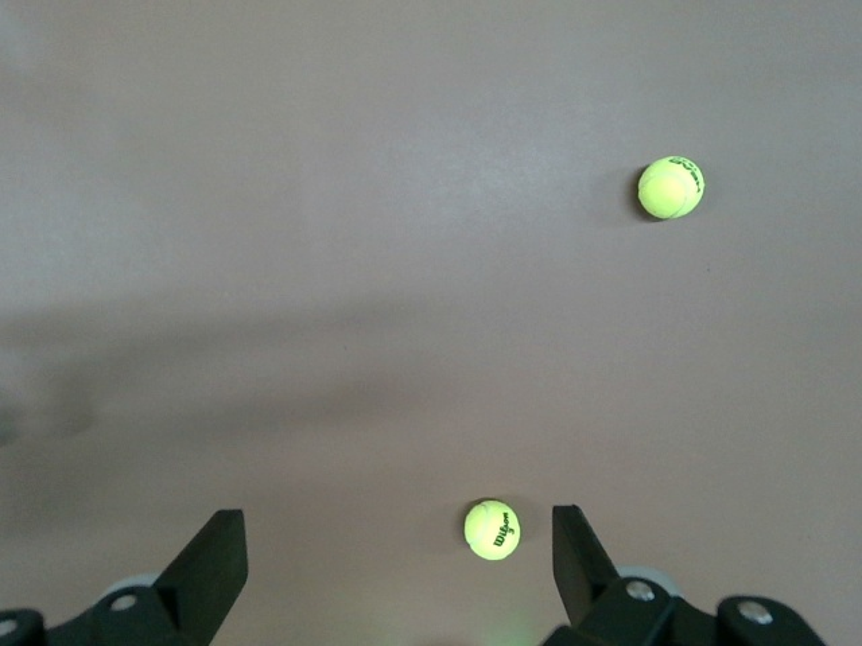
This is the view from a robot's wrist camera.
> Would the ball at (671, 182) go between two walls 10 centimetres apart?
yes
> For this image, determine the depth of the ball at (671, 182). Give it in cm.
55.3 centimetres
